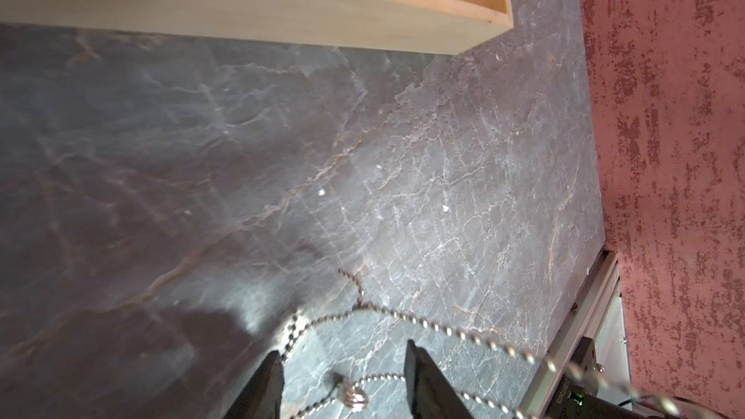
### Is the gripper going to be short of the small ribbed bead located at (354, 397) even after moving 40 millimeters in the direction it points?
No.

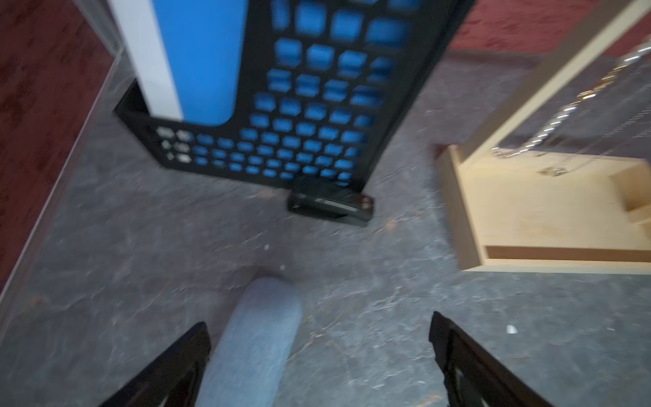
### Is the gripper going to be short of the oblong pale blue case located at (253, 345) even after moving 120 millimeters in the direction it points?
No.

